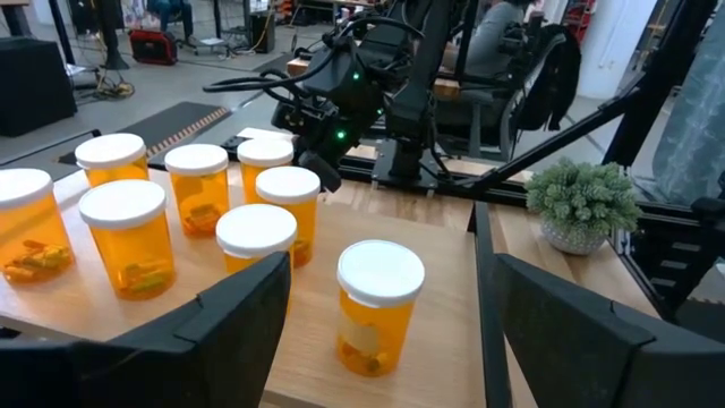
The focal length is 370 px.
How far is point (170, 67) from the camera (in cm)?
415.8
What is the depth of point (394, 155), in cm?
71.7
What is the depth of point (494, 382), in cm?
21.6
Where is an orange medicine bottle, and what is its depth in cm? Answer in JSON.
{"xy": [381, 271], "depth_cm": 18.8}
